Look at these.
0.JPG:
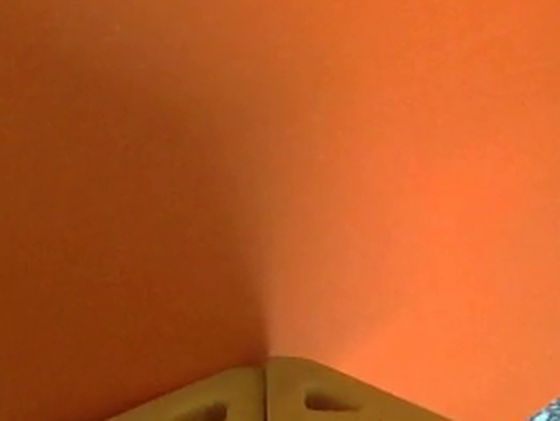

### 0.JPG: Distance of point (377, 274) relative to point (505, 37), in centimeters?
3.1

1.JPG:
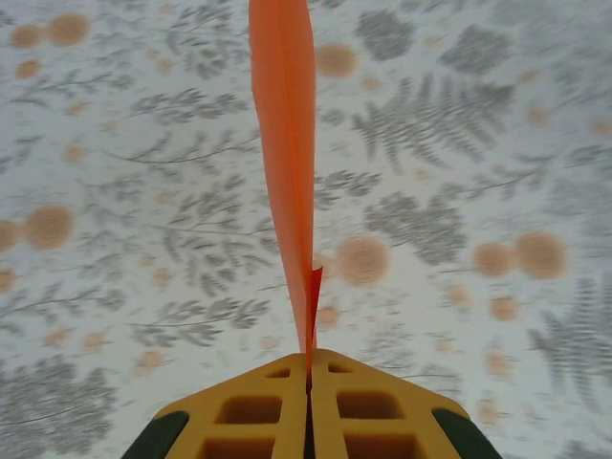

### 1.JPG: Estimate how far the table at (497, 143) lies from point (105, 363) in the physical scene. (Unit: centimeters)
37.5

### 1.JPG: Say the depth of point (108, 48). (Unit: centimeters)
36.3

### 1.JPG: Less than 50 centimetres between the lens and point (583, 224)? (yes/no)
yes

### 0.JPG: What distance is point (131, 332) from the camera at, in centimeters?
8.1

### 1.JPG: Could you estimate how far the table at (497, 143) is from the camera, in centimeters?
33.6

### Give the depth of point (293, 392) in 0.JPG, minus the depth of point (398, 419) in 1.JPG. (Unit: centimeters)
2.2

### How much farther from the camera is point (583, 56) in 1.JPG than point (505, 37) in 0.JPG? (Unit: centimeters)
26.6

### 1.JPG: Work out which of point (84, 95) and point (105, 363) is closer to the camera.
point (105, 363)

